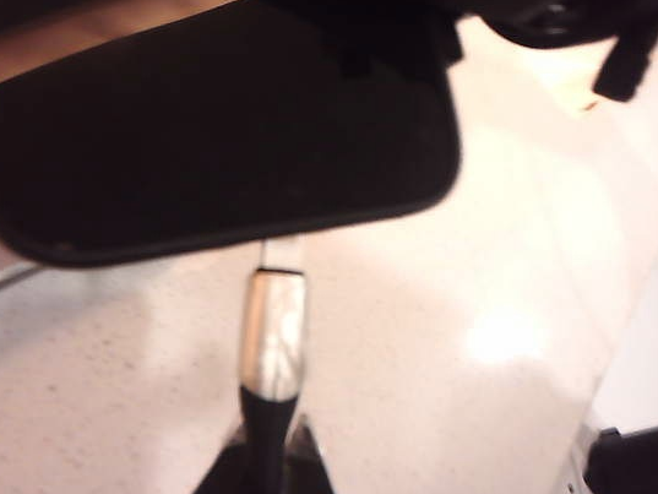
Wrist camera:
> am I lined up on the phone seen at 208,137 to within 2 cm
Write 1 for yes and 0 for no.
0
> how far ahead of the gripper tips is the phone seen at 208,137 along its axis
1.1 cm
